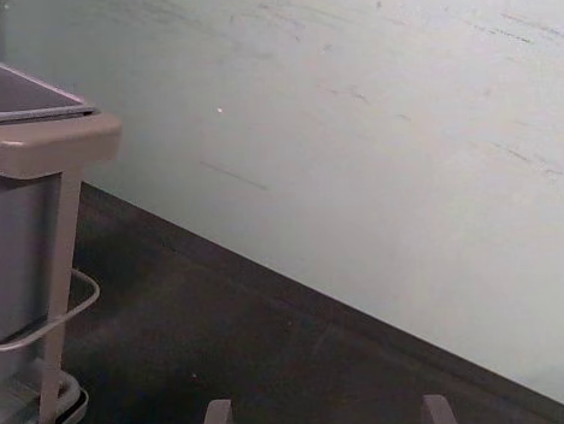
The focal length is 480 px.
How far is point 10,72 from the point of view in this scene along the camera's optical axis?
0.622ft

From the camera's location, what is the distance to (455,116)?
608mm

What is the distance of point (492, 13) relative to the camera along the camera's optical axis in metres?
0.559

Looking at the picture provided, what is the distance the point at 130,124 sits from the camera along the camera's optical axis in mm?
780

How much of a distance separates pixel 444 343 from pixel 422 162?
11.30 inches

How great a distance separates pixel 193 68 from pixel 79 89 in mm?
213

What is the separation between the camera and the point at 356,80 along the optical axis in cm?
63.9

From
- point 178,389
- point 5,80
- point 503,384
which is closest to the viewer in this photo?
point 5,80

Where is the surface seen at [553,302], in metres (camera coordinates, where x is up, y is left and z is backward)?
(-0.126, -0.376, -0.636)

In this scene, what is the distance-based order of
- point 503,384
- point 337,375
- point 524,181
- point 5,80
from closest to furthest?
point 5,80, point 337,375, point 503,384, point 524,181

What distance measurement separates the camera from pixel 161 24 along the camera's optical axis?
70.9 centimetres

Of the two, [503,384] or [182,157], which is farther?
[182,157]

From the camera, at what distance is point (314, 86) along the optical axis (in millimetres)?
661

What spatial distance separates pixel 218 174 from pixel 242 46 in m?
0.194

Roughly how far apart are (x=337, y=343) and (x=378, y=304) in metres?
0.377

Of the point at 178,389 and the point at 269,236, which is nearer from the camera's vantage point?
the point at 178,389

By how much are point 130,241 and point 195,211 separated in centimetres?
38.6

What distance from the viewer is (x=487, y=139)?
602 mm

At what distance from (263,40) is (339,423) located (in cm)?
52.4

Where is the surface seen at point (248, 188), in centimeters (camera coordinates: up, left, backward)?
(3.6, 5.2, -74.5)

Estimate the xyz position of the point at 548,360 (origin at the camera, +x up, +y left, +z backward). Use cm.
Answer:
(-21.6, -38.9, -66.4)

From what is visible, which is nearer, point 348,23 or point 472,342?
point 348,23

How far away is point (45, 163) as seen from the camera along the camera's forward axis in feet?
0.495
